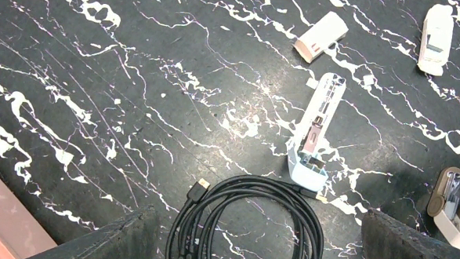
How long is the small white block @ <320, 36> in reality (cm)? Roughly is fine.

~6 cm

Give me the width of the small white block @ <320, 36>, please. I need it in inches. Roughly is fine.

~1 in

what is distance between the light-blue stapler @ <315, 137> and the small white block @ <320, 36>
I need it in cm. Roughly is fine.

~12 cm

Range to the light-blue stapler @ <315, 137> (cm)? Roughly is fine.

~34 cm

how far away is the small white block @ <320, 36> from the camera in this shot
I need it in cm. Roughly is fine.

~37 cm

